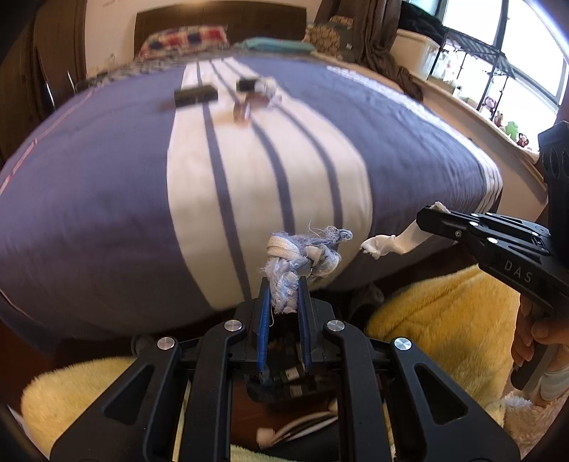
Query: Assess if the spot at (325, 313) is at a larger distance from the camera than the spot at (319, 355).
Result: Yes
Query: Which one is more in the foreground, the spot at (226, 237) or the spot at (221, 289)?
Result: The spot at (226, 237).
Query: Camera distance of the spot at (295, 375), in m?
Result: 0.462 metres or so.
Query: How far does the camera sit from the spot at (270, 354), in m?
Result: Around 0.495 metres.
